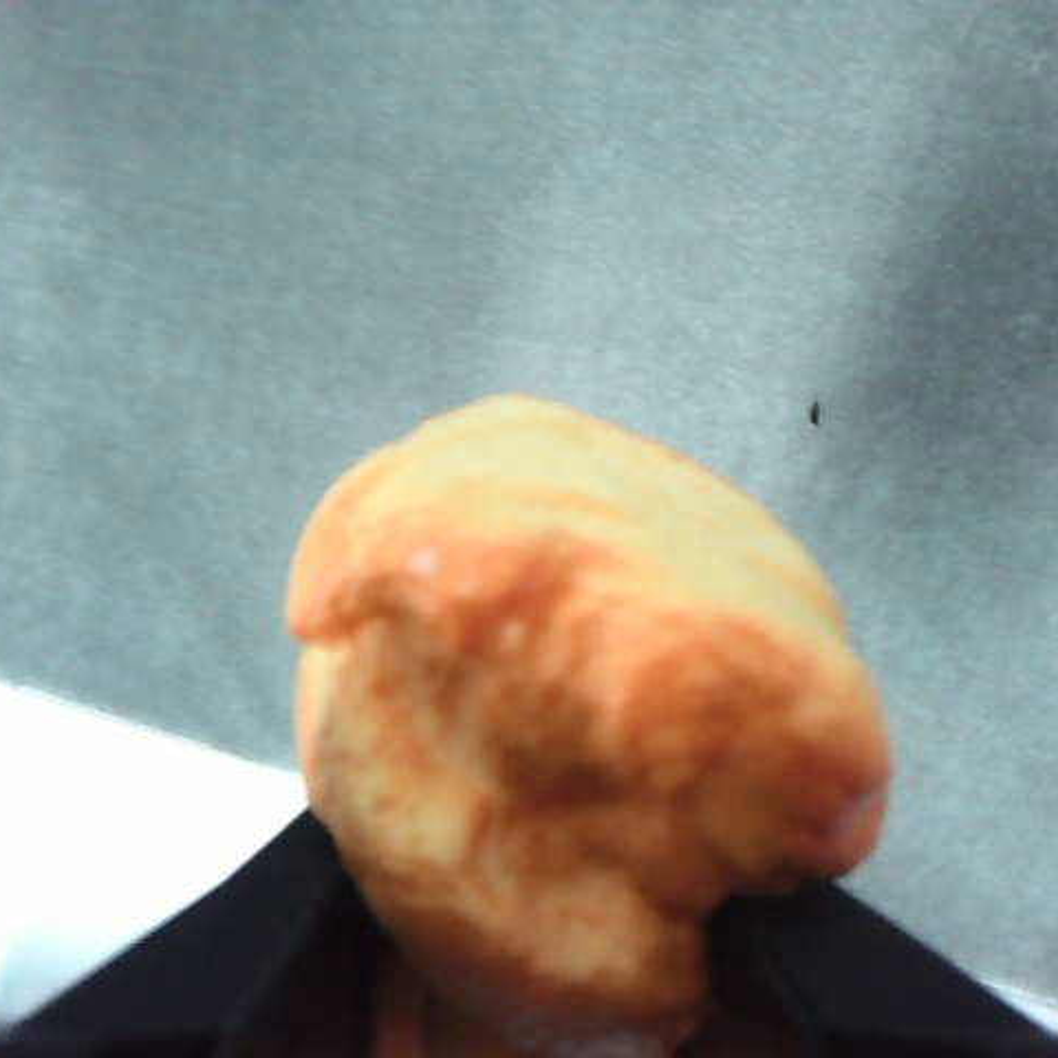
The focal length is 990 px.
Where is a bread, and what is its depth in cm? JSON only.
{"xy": [578, 706], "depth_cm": 7.3}
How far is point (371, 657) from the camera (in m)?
0.080
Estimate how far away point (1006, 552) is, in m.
0.230
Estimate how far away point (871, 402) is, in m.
0.237
